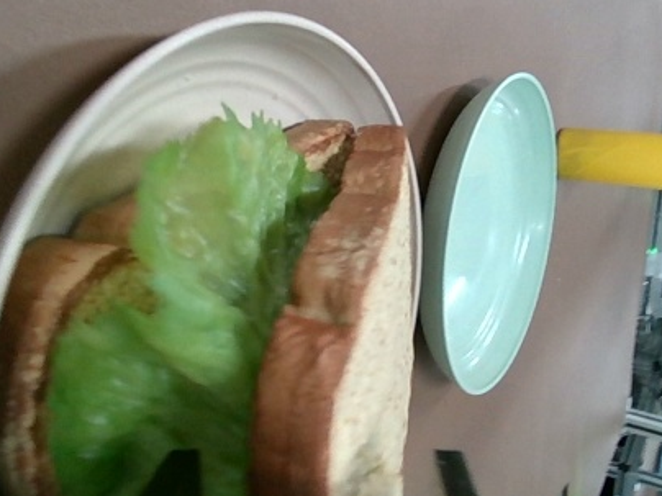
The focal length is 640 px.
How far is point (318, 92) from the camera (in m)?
0.237
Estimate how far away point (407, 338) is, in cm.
16.7
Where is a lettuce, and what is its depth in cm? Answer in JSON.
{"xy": [151, 380], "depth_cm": 14.6}
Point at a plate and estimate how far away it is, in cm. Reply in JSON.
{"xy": [490, 192], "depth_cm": 42.8}
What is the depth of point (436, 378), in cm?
41.2
